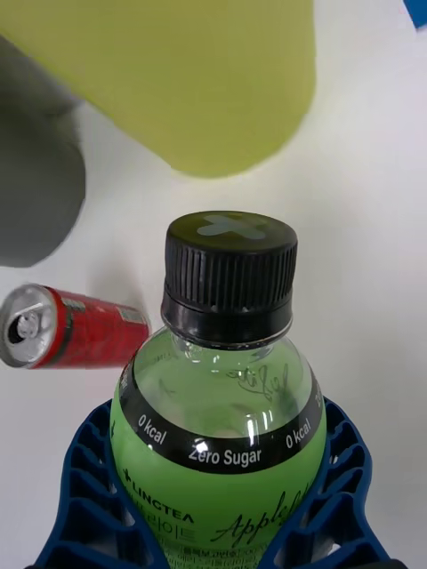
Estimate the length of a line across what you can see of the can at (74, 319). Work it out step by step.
Real size: about 5.0 cm
Edge pixels: (74, 293), (74, 368)
Size in pixels = 368 - 293 = 75 px
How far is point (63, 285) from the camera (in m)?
0.344
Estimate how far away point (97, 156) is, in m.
0.362
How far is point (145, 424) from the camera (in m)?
0.100
